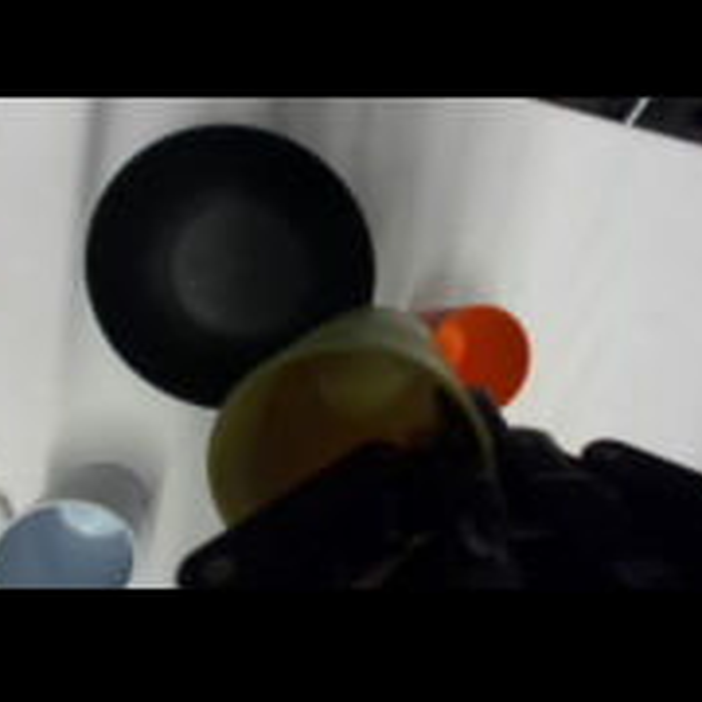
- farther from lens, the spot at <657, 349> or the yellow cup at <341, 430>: the spot at <657, 349>
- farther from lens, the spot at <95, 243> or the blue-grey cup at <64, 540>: the blue-grey cup at <64, 540>
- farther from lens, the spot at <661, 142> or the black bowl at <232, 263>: the spot at <661, 142>
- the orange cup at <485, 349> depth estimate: 37.6 cm
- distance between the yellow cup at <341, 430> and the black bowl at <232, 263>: 20.3 cm
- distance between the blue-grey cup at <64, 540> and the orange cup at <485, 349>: 34.1 cm
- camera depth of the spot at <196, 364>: 33.7 cm
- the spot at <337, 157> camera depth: 36.4 cm
